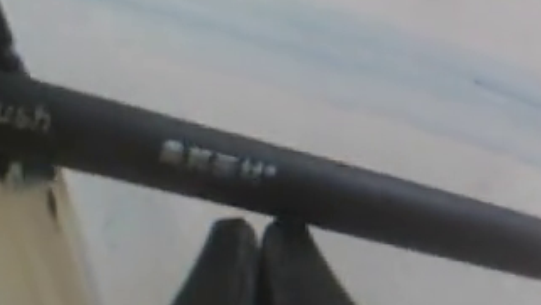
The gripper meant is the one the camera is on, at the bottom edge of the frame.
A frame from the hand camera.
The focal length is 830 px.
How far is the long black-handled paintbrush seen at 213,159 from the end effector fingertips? 2.4 cm
